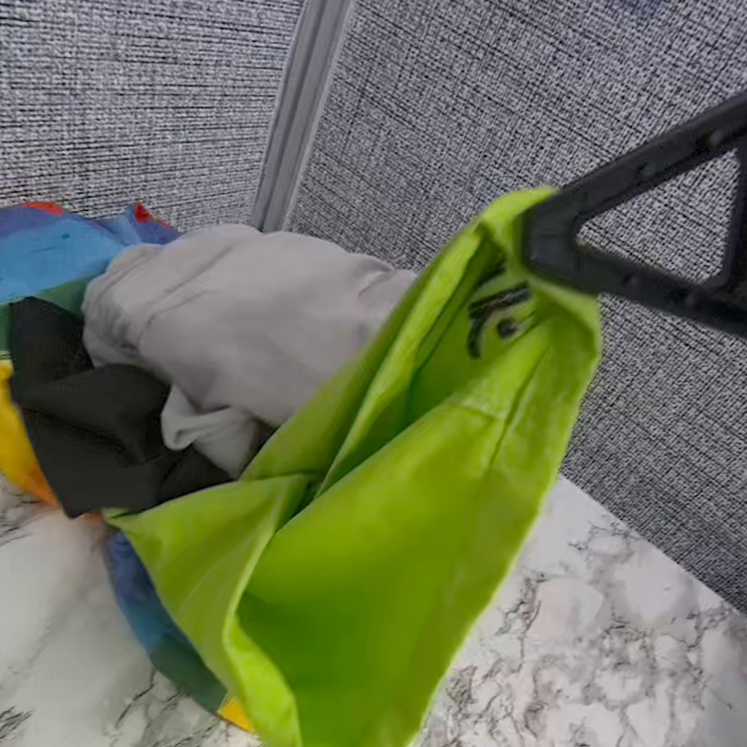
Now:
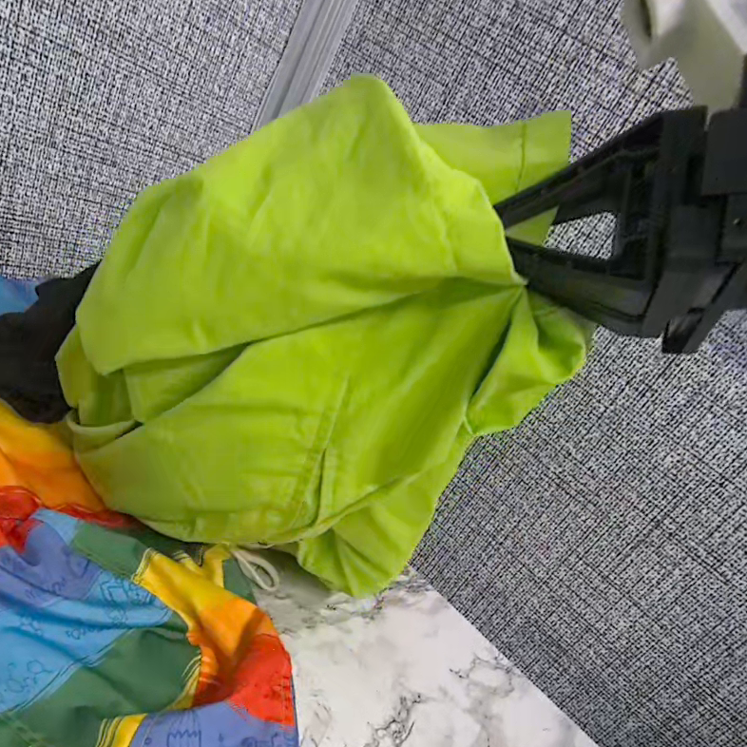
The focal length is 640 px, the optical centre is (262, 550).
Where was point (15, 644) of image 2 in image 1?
hidden
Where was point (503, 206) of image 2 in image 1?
moved
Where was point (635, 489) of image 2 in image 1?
out of view
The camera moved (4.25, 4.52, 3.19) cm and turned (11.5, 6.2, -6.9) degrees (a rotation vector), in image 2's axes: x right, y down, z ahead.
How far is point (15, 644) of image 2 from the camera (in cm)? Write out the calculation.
Match in image 1: hidden, so can't triangulate
Estimated depth ≈ 37.2 cm
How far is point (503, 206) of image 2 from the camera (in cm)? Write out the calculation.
Match in image 1: it moved, so can't triangulate
Estimated depth ≈ 28.1 cm
